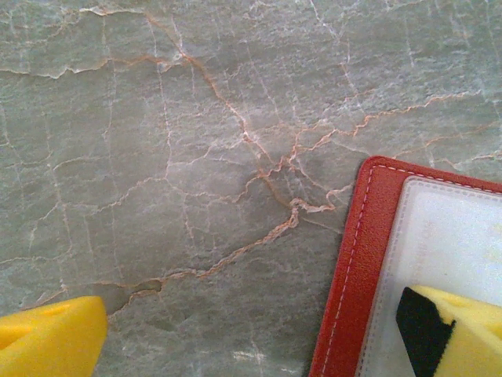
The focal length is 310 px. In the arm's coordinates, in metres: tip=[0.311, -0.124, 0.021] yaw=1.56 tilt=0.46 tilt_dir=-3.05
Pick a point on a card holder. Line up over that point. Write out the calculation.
Card holder: at (382, 177)
Spot straight below the gripper: (253, 291)
Offset right in the image ≈ 0.044 m
Offset up in the image ≈ 0.038 m
Image right, in the arm's axes = (cos(yaw), sin(yaw)) = (cos(1.56), sin(1.56)) = (0.011, 1.000)
Image up, in the arm's axes = (-sin(yaw), cos(yaw)) = (-1.000, 0.011)
Move = offset right · image right + offset up · image up = 0.044 · (0.011, 1.000) + 0.038 · (-1.000, 0.011) = (-0.038, 0.044) m
Target = tip + move = (0.311, -0.124) + (-0.038, 0.044) = (0.273, -0.080) m
Distance to move = √((-0.038)² + 0.044²) = 0.058 m
Lined up before the move (within 0.02 m)? 0.058 ≥ 0.02, so no
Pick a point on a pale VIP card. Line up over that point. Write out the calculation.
Pale VIP card: at (445, 243)
Spot straight below the gripper: (253, 291)
Offset right in the image ≈ 0.063 m
Offset up in the image ≈ 0.017 m
Image right, in the arm's axes = (cos(yaw), sin(yaw)) = (cos(1.56), sin(1.56)) = (0.011, 1.000)
Image up, in the arm's axes = (-sin(yaw), cos(yaw)) = (-1.000, 0.011)
Move = offset right · image right + offset up · image up = 0.063 · (0.011, 1.000) + 0.017 · (-1.000, 0.011) = (-0.016, 0.063) m
Target = tip + move = (0.311, -0.124) + (-0.016, 0.063) = (0.295, -0.061) m
Distance to move = √((-0.016)² + 0.063²) = 0.065 m
Lined up before the move (within 0.02 m)? 0.065 ≥ 0.02, so no
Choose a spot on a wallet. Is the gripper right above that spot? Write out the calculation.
Wallet: at (424, 225)
Spot straight below the gripper: (253, 291)
Offset right in the image ≈ 0.057 m
Offset up in the image ≈ 0.022 m
Image right, in the arm's axes = (cos(yaw), sin(yaw)) = (cos(1.56), sin(1.56)) = (0.011, 1.000)
Image up, in the arm's axes = (-sin(yaw), cos(yaw)) = (-1.000, 0.011)
Move = offset right · image right + offset up · image up = 0.057 · (0.011, 1.000) + 0.022 · (-1.000, 0.011) = (-0.021, 0.057) m
Target = tip + move = (0.311, -0.124) + (-0.021, 0.057) = (0.290, -0.067) m
Distance to move = √((-0.021)² + 0.057²) = 0.061 m
Lined up (within 0.02 m)? 0.061 ≥ 0.02, so no
